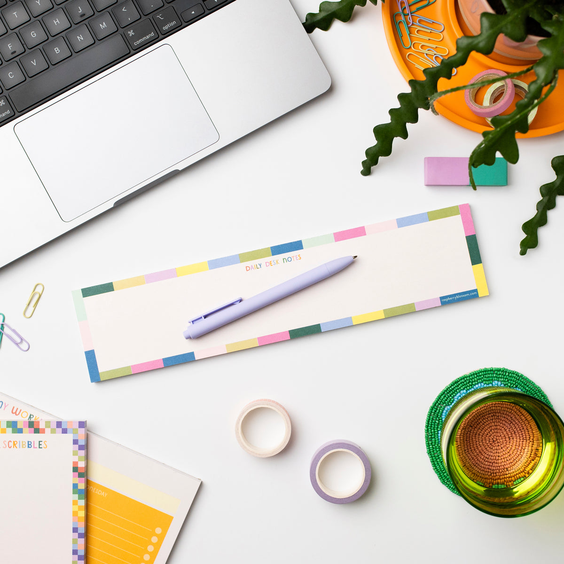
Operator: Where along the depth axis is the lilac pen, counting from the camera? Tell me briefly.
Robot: 56.8 cm, roughly.
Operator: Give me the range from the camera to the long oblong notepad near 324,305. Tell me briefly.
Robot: It's 57.4 cm away.
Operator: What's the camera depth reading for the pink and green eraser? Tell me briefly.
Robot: 56.8 cm, roughly.
